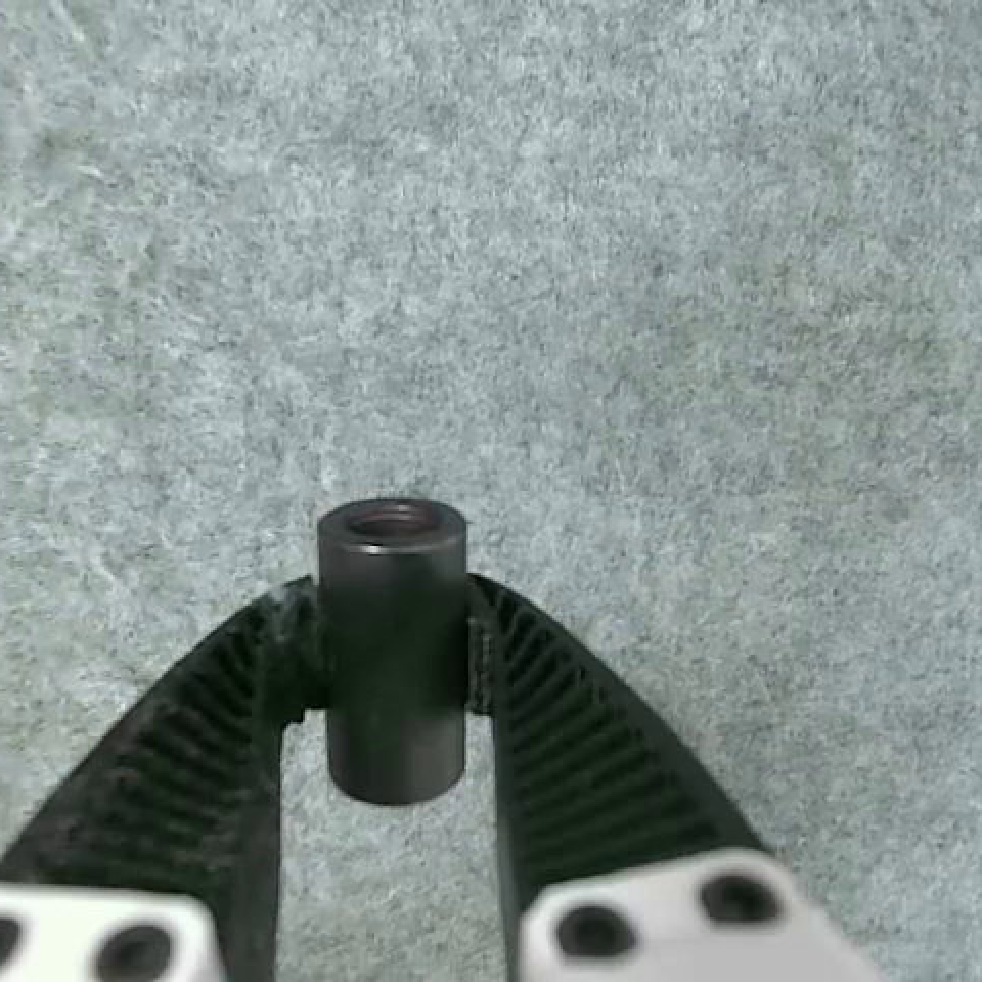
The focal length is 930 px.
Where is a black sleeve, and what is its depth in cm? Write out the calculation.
Pixel: (391, 653)
Edge pixels: (393, 498), (393, 805)
Apparent size = 805 - 498 = 307 px
Real size ~ 4.4 cm
Distance from the camera = focal length * real size / apparent size = 930 * 4.4 / 307 = 13.3 cm
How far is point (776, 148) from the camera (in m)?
0.211
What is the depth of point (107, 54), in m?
0.186
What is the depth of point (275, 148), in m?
0.194
